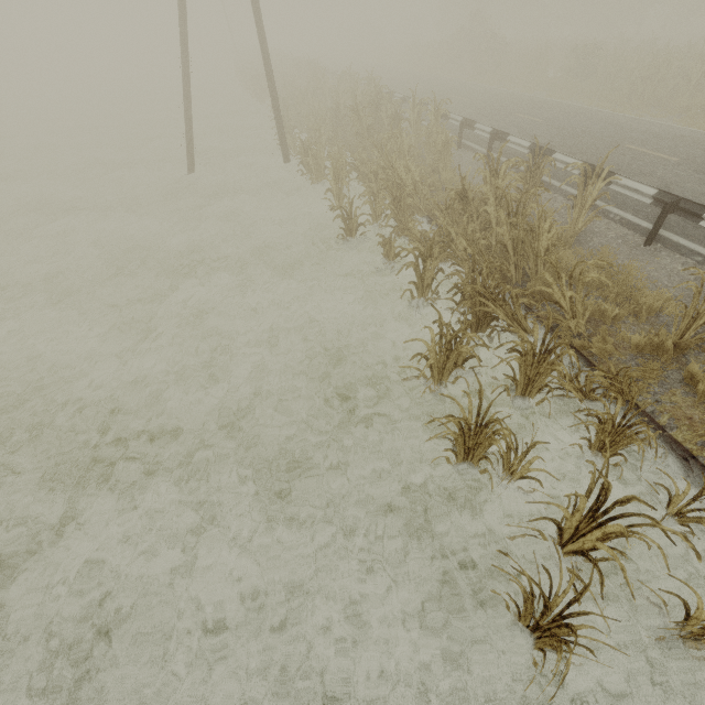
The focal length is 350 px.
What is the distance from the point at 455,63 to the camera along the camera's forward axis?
29516 mm

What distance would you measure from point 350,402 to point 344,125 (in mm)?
14236

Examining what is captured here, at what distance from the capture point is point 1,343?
7656 millimetres

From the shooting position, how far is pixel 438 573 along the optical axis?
13.0 feet

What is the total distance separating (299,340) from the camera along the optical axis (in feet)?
23.1

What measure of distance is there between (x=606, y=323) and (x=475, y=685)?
5.15m

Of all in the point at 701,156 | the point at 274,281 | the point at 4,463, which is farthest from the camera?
the point at 701,156

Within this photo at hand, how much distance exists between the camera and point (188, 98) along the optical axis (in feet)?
40.4

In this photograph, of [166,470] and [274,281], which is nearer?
[166,470]

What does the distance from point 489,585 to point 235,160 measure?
1828cm

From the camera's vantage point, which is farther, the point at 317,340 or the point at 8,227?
the point at 8,227

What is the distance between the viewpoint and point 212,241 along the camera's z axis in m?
10.6

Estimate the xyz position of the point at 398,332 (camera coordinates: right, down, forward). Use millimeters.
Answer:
(910, -406, 7020)

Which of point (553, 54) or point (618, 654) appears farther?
point (553, 54)

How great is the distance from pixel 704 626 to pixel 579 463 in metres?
2.01

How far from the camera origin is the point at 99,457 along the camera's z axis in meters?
5.38

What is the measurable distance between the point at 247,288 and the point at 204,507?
211 inches

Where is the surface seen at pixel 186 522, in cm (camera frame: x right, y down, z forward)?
(-215, 221, 457)

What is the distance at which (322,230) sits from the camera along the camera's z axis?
10.6m

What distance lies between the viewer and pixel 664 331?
479 cm

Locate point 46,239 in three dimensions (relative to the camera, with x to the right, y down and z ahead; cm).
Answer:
(-976, -361, 1126)

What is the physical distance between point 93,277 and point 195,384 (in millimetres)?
5825

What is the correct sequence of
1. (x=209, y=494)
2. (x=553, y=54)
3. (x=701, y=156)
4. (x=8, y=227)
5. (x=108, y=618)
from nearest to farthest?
(x=108, y=618)
(x=209, y=494)
(x=701, y=156)
(x=8, y=227)
(x=553, y=54)
